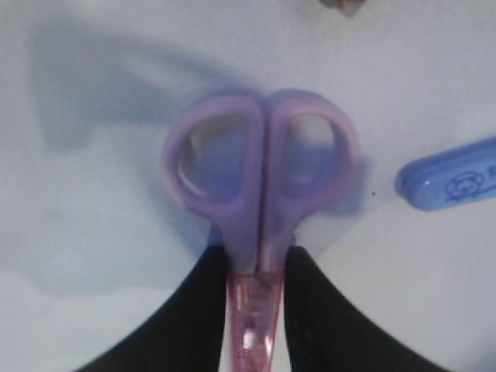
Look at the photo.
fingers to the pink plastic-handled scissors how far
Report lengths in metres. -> Approximately 0.022 meters.
